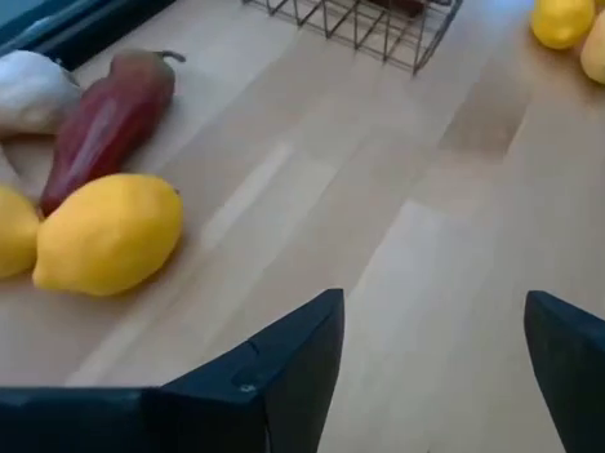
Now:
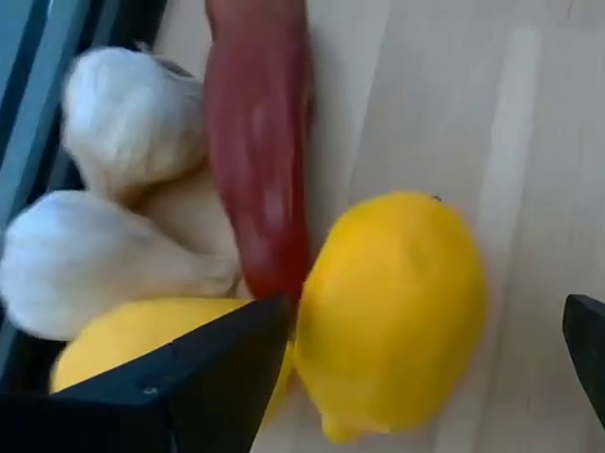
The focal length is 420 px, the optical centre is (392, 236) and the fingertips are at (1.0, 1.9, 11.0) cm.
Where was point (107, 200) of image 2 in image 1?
out of view
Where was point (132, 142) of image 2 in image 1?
[18, 98]
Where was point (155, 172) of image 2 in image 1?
[24, 121]
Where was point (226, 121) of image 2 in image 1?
[84, 113]
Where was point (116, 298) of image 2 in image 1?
out of view
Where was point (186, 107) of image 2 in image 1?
[67, 99]
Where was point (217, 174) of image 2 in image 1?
[61, 136]
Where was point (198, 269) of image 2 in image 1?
[15, 182]
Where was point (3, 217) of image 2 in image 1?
out of view
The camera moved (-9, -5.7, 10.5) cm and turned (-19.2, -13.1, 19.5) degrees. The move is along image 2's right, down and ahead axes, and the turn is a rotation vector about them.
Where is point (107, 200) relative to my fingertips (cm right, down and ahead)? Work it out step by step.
Same point in image 1: out of view, so can't triangulate
Depth ~ 13.7 cm
Right of the camera = (x - centre x) * depth / focal length = (107 - 392) * 13.7 / 420 = -9.3 cm
Down from the camera = (y - centre y) * depth / focal length = (200 - 236) * 13.7 / 420 = -1.2 cm
From the fingertips = (right, down, depth) - fingertips = (-9.3, -1.2, 13.7) - (1.0, 1.9, 11.0) = (-10.3, -3.1, 2.7) cm
Between the fingers? no
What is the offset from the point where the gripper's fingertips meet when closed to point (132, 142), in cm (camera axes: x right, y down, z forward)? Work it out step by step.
Same point in image 1: (18, 98)
Lens distortion: small
Without the rotation = (18, 98) rotated by (19.2, 13.1, -19.5) degrees = (88, 82)
Disparity in y = 82 - 142 = -60 px
Pixels from centre = 82 - 236 = -154 px
Depth = (focal length * move down - pixels from centre * move ahead) / disparity = (420 * (-5.7) - (-154) * 10.5) / (-60) = (-2394 - (-1617)) / (-60) = -777 / (-60) = 12.9 cm
Right of the camera ~ -8.2 cm
Down from the camera ~ -2.9 cm
From the fingertips = (right, down, depth) - fingertips = (-8.2, -2.9, 12.9) - (1.0, 1.9, 11.0) = (-9.2, -4.8, 1.9) cm
Between the fingers? no
